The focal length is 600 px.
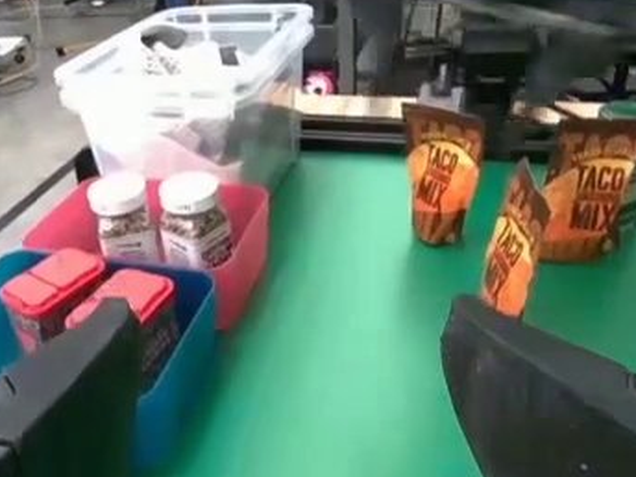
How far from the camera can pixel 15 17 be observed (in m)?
4.633

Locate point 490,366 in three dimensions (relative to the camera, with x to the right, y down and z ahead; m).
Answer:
(0.025, 0.019, 0.092)

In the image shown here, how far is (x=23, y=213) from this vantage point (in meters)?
2.247

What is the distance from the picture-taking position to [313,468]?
37.0cm

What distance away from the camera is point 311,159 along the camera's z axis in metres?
0.717

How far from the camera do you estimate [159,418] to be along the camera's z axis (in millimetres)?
348

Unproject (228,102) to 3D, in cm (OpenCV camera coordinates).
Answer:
(-7.4, -11.0, 47.7)

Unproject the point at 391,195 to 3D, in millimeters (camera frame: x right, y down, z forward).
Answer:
(73, -46, 641)

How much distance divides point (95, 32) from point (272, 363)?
4485 millimetres

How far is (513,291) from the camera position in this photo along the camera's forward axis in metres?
0.413

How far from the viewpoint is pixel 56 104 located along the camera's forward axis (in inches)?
127.46

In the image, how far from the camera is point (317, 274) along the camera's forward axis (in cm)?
53.1

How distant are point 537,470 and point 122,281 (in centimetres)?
34.2

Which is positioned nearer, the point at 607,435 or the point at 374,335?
the point at 607,435

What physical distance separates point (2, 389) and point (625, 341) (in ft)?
1.529

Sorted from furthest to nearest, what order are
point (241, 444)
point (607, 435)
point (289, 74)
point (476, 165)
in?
1. point (289, 74)
2. point (476, 165)
3. point (241, 444)
4. point (607, 435)

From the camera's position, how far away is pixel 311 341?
18.20 inches

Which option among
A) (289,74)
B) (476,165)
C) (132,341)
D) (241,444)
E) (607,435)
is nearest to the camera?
(607,435)

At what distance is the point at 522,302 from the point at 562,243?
0.137 m

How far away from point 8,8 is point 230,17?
5.172m

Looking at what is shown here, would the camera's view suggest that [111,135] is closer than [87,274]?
No

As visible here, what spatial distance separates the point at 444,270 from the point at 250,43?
1.110 ft

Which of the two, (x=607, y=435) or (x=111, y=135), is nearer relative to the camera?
(x=607, y=435)
